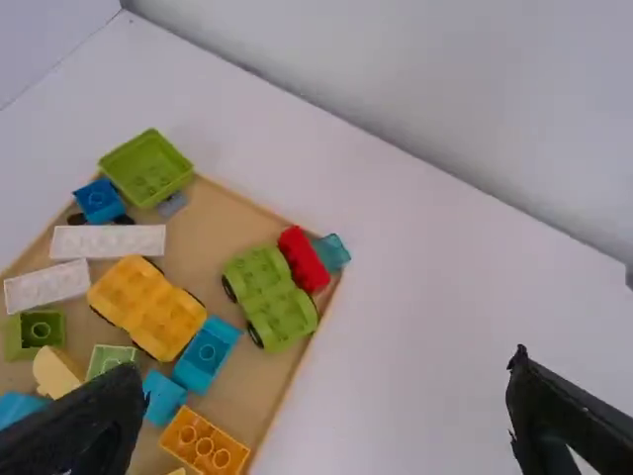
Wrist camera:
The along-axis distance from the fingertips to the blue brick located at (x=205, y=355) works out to 181 mm.
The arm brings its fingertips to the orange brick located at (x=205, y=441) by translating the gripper 95 mm left, 202 mm down and 132 mm forward.
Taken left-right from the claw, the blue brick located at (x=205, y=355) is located 102 mm left.
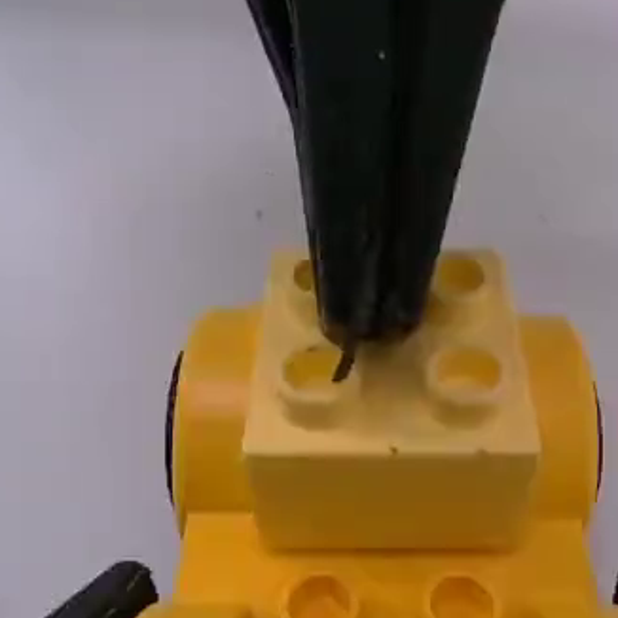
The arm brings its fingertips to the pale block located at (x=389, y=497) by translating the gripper 0 mm left, 17 mm up and 1 mm back.
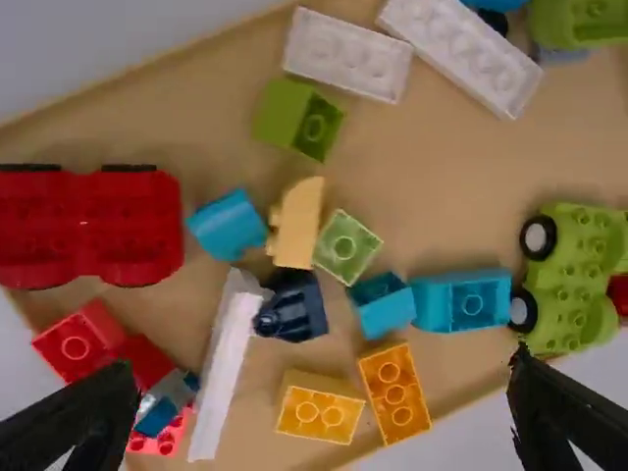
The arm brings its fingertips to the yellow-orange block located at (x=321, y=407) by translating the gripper 1 mm left, 118 mm down and 90 mm forward.
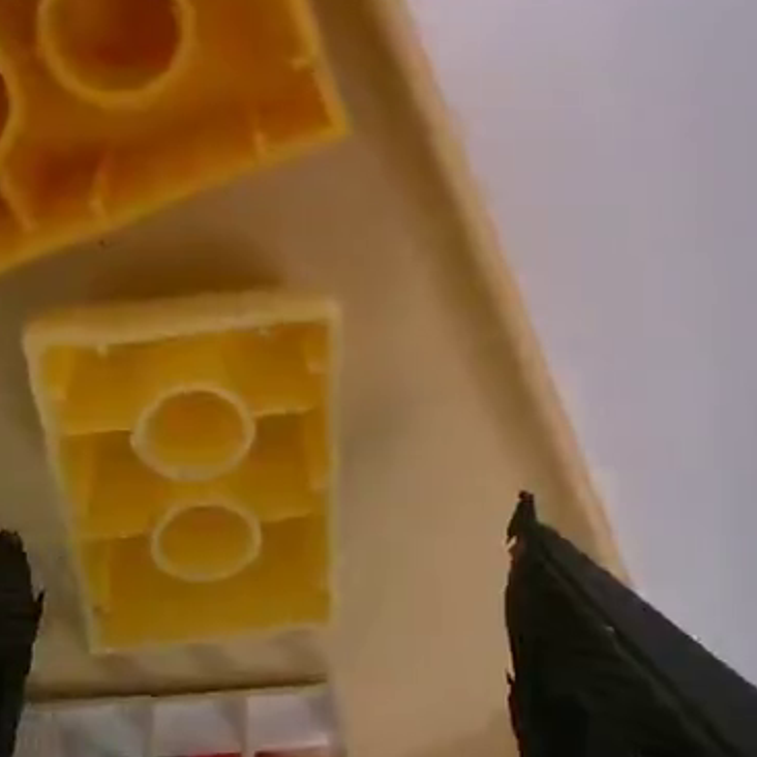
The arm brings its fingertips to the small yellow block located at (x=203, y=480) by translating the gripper 8 mm left, 11 mm up and 3 mm forward.
